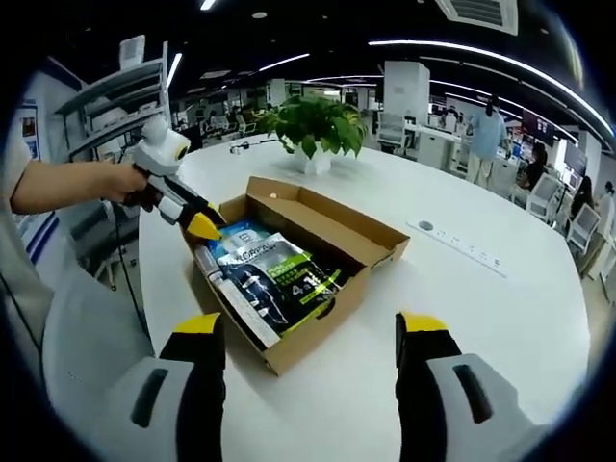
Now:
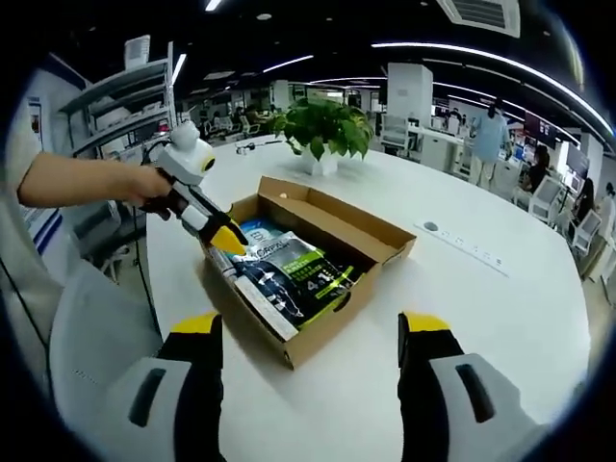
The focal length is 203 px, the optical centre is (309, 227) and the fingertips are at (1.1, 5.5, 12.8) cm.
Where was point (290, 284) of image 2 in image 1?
[275, 289]
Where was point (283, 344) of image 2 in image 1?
[263, 352]
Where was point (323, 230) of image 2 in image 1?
[311, 232]
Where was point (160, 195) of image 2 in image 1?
[137, 190]
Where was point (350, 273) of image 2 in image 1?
[337, 277]
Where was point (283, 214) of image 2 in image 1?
[271, 215]
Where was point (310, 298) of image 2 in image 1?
[294, 304]
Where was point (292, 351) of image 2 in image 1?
[273, 359]
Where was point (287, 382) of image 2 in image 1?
[272, 388]
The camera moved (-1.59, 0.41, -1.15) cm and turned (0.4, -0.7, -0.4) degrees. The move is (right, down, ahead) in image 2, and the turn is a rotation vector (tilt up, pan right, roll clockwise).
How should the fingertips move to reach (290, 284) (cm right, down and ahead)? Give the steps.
In image 1: (275, 289)
Lens distortion: too large to triangulate
Depth by eye ≈ 24.6 cm
Right of the camera ≈ -2.3 cm
Down from the camera ≈ 7.1 cm
Offset = (right, down, depth) − fingertips = (-2.3, 7.1, 24.6) − (1.1, 5.5, 12.8) = (-3.4, 1.6, 11.8) cm
Is that point where the fingertips would close? no
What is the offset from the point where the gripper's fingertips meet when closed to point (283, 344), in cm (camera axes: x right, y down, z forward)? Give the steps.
In image 1: (263, 352)
Lens distortion: too large to triangulate
Depth by eye ≈ 15.8 cm
Right of the camera ≈ -2.3 cm
Down from the camera ≈ 10.3 cm
Offset = (right, down, depth) − fingertips = (-2.3, 10.3, 15.8) − (1.1, 5.5, 12.8) = (-3.4, 4.8, 3.0) cm
Is that point where the fingertips would close? no
